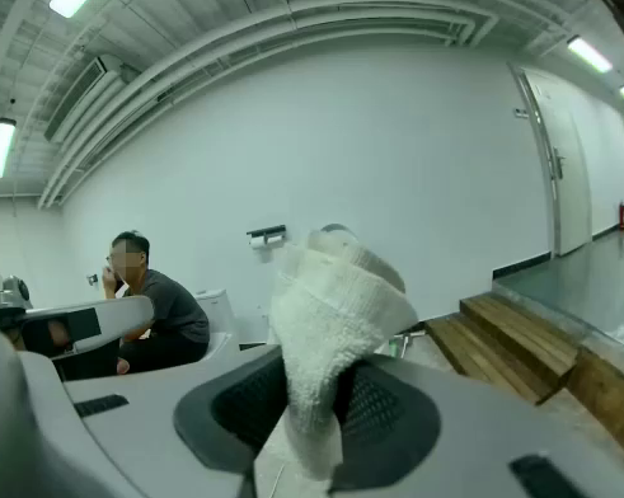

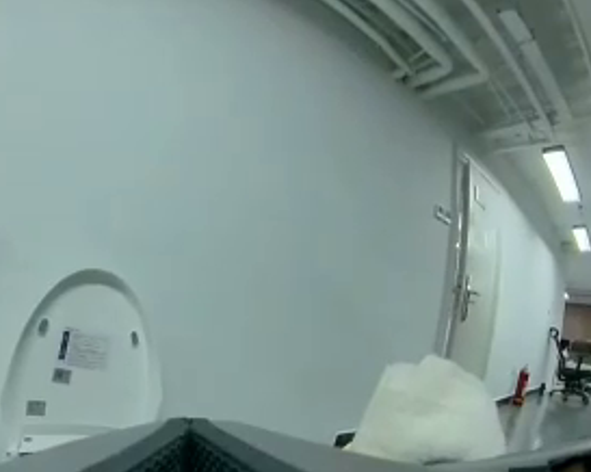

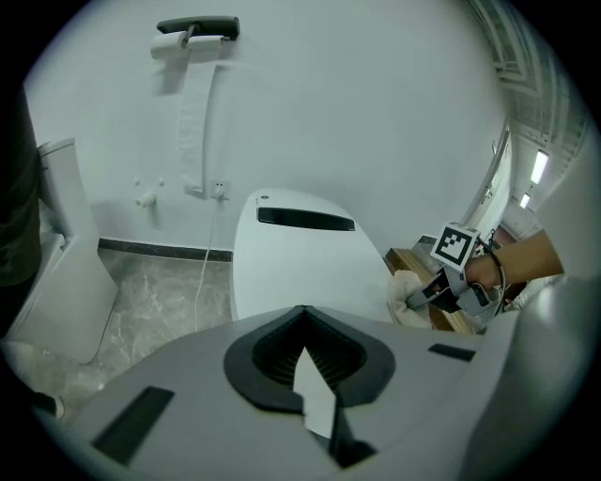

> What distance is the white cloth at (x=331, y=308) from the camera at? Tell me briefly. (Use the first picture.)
Roughly 8.3 cm from the viewpoint.
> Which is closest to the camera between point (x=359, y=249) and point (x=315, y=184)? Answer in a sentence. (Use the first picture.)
That would be point (x=359, y=249).
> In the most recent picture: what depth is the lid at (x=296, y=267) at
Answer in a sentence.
I'd estimate 27.1 cm.
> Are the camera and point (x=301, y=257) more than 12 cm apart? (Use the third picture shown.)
Yes.
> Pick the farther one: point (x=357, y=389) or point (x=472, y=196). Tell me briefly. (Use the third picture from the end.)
point (x=472, y=196)
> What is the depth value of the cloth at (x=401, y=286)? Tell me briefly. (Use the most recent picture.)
Maybe 26.2 cm.
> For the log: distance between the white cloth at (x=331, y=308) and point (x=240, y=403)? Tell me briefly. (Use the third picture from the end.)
About 5.4 cm apart.
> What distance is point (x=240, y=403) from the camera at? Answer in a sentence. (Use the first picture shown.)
It's roughly 5.9 cm from the lens.
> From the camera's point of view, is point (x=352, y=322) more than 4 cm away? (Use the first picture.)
Yes.
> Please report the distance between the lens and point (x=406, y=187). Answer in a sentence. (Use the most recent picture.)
I'd say 73.7 cm.
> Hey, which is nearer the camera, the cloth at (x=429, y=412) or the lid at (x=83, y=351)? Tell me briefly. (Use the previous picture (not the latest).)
The cloth, by the look of it.
